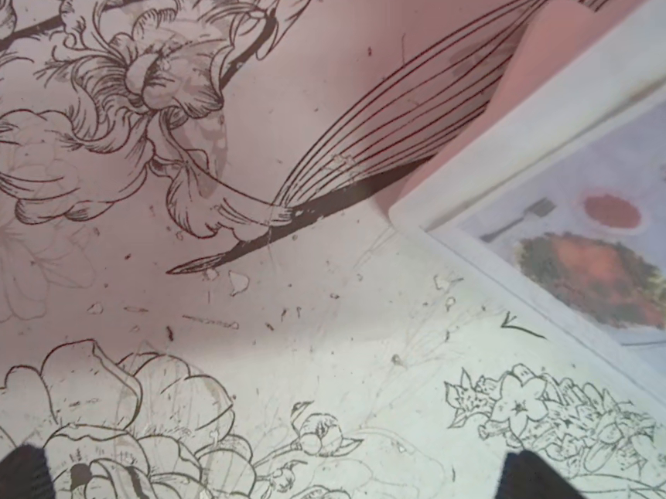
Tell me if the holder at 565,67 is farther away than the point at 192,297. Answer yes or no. no
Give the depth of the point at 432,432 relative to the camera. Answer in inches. 7.5 inches
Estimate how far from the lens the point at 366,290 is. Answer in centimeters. 18.6 centimeters
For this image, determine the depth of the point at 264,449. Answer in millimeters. 179 millimeters
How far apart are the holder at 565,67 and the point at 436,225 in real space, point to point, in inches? 3.0 inches
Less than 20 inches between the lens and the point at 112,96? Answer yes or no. yes
